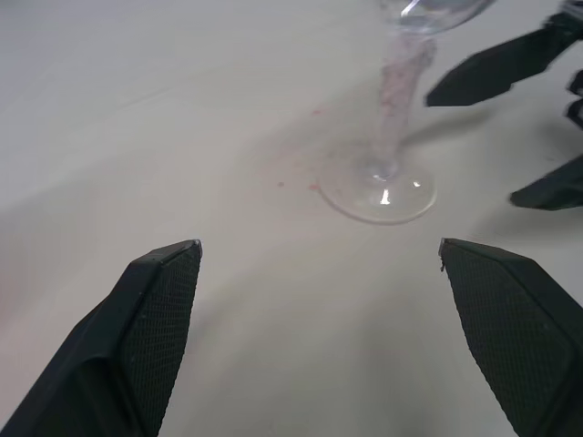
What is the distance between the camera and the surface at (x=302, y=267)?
Around 16.2 centimeters.
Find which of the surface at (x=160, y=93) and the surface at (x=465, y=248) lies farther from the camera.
The surface at (x=160, y=93) is further away.
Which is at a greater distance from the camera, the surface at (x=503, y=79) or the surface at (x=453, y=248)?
Farther: the surface at (x=503, y=79)
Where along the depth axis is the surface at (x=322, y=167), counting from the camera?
Maybe 20.8 centimeters.
